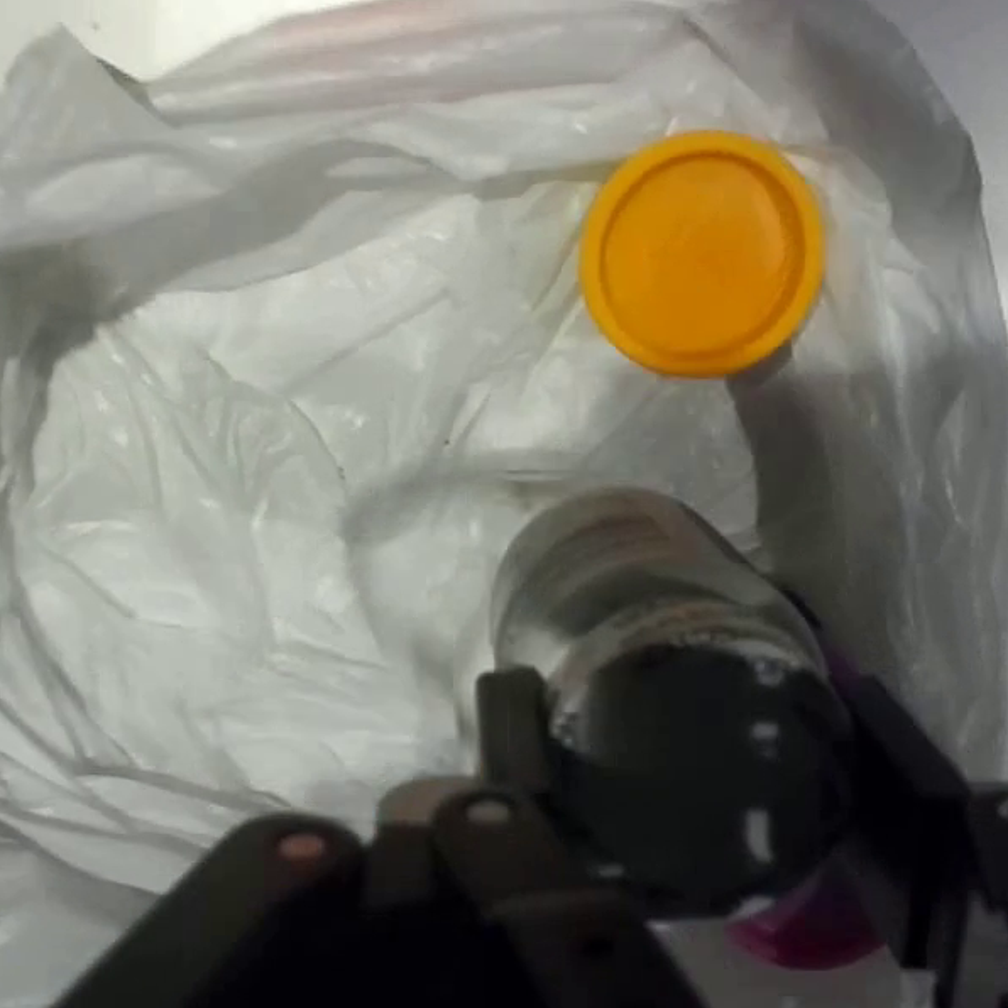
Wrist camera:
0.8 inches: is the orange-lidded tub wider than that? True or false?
true

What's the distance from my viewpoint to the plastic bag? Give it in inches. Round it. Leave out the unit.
13

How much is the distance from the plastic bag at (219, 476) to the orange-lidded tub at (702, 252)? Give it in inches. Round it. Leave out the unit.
6

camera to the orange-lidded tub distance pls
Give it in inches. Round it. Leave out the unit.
10

